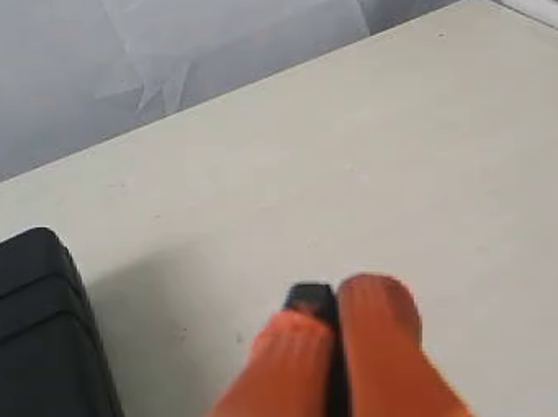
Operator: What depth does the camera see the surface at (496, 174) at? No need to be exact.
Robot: Approximately 48 centimeters.
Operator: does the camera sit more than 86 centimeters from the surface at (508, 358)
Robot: No.
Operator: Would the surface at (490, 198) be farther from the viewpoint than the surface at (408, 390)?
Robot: Yes.
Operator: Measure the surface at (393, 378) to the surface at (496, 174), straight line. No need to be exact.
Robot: Approximately 42 centimeters.
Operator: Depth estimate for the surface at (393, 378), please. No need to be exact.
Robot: Approximately 9 centimeters.
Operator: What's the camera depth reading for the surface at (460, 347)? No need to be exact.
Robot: Approximately 38 centimeters.
